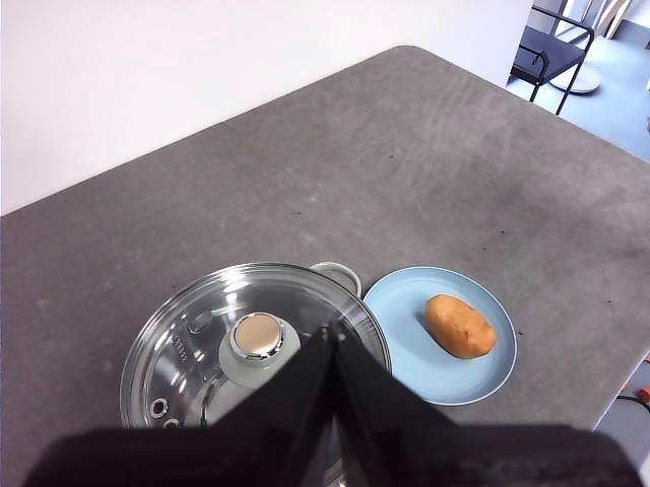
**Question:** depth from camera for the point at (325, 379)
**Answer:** Approximately 106 millimetres.

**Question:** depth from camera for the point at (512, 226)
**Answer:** Approximately 753 millimetres.

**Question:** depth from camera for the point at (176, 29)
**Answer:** Approximately 744 millimetres.

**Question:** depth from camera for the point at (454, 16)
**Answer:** Approximately 1272 millimetres.

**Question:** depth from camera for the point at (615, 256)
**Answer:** Approximately 720 millimetres.

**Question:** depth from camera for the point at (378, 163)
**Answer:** Approximately 849 millimetres.

